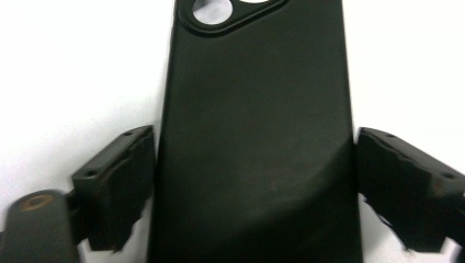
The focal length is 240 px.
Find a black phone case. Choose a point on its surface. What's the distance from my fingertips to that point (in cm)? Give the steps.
Where the fingertips would meet: at (252, 147), depth ~ 11.4 cm
Black phone case: at (256, 202), depth ~ 8.6 cm
Ahead = object depth - fingertip depth = 8.6 - 11.4 = -2.8 cm
Right of the fingertips ~ -0.1 cm
Down from the fingertips ~ 1.8 cm
Total distance = sqrt(ahead**2 + right**2 + down**2) = sqrt((-2.8)**2 + (-0.1)**2 + 1.8**2) = 3.3 cm
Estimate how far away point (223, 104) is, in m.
0.09
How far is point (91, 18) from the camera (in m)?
0.12
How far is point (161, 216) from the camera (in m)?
0.09
